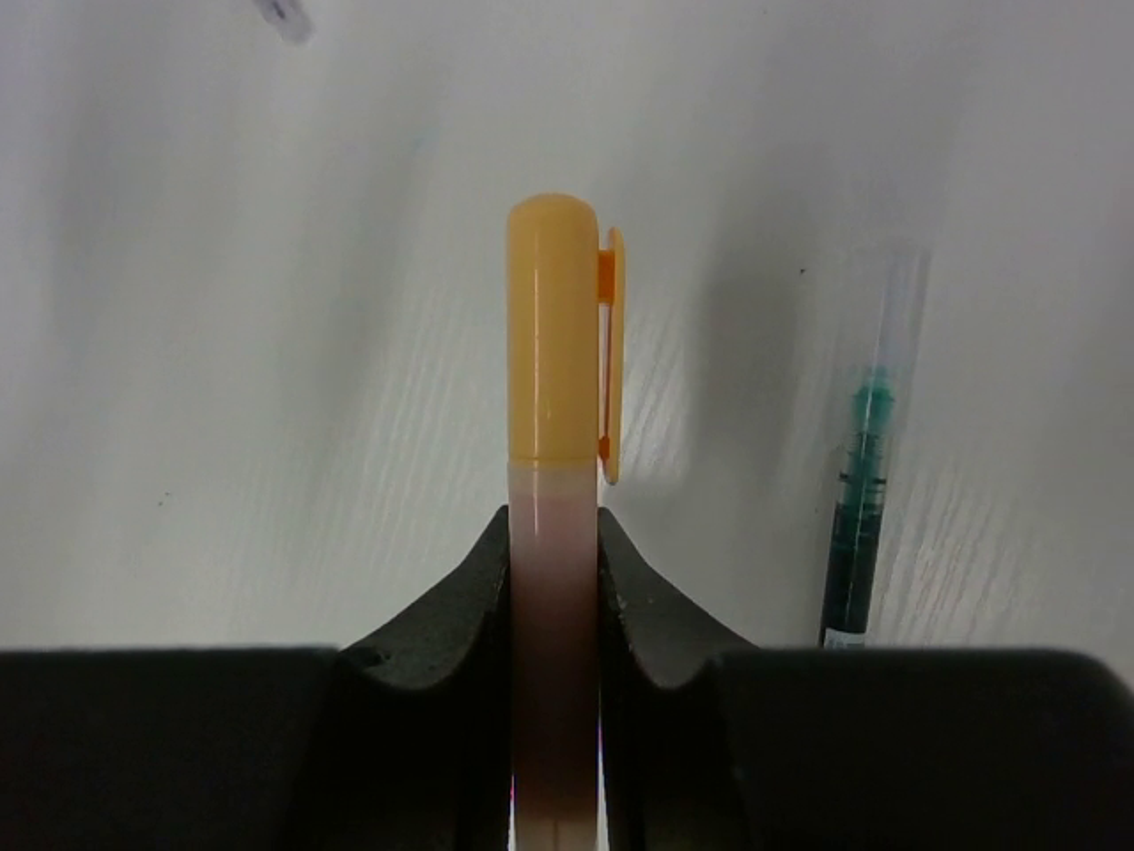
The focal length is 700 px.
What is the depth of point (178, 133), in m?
0.225
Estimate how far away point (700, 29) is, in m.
0.165
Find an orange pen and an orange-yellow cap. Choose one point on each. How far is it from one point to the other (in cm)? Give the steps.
Orange pen: pixel (564, 282), depth ≈ 10.4 cm
Orange-yellow cap: pixel (564, 408), depth ≈ 10.3 cm
Gap in the image plane ≈ 1.9 cm
Depth gap = 10.4 - 10.3 = 0.1 cm
Distance = sqrt(gap in the image plane^2 + depth gap^2) = sqrt(1.9^2 + 0.1^2) = 1.9 cm
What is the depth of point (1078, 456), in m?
0.140
